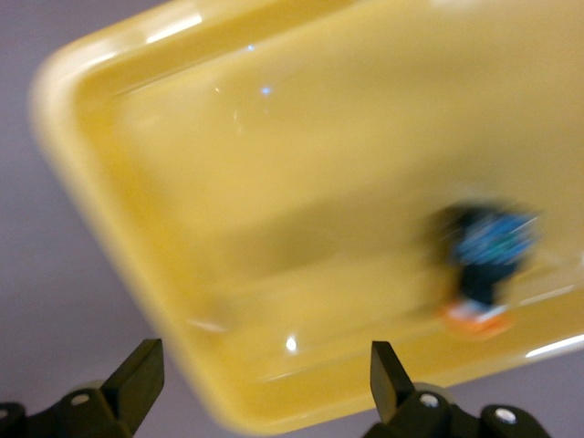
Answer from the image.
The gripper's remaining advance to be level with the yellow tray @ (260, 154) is 53 mm.
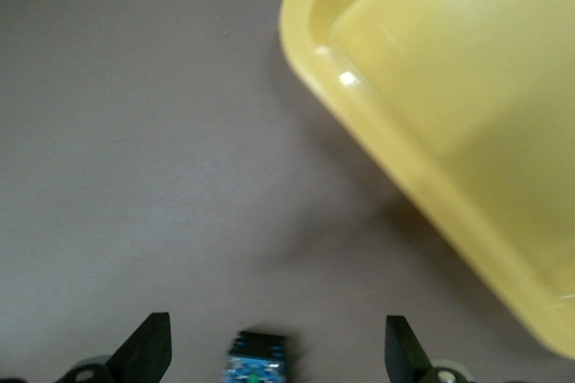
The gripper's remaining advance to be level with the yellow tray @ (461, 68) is 60 mm.
